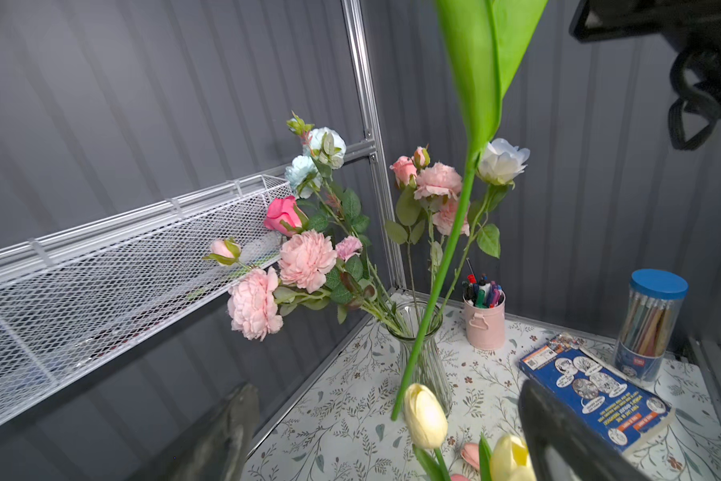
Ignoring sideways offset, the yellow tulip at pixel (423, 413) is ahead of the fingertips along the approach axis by 7 centimetres.
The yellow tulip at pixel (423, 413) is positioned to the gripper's right.
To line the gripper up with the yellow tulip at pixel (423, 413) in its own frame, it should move 3 centimetres right and 12 centimetres down.
